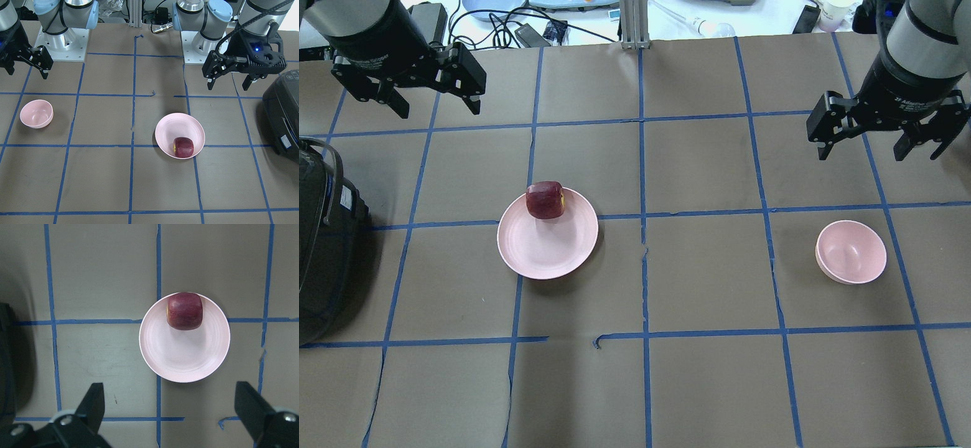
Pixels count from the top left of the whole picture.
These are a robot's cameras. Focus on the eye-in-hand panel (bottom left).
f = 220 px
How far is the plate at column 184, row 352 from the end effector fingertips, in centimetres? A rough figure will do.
34
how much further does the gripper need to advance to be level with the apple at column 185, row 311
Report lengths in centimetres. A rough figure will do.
27
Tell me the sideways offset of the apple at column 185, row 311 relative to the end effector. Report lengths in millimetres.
right 43
